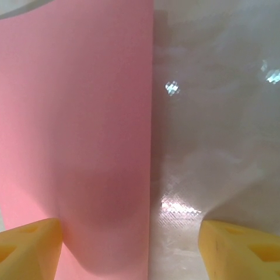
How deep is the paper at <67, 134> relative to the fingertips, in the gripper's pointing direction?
About 1.5 cm along the axis.

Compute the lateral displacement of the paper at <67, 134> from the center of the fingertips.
2.6 cm to the left.

